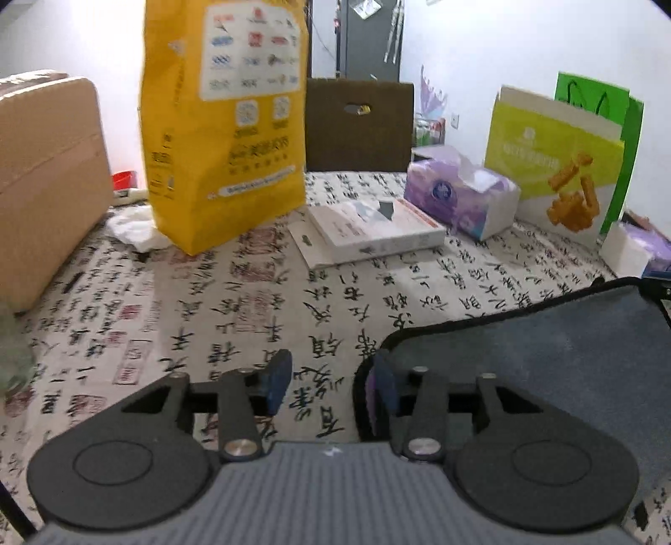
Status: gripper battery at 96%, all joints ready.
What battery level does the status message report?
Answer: The gripper battery is at 96%.
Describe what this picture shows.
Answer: A gripper faces a cluttered table with a patterned cloth, holding bags, boxes, tissue packs and a dark grey mat with black edging.
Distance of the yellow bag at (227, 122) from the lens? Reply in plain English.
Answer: Approximately 0.245 meters.
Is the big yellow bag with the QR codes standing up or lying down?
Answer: Standing upright
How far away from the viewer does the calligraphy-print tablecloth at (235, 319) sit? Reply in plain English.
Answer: About 0.242 meters.
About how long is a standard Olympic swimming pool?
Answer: 50 metres
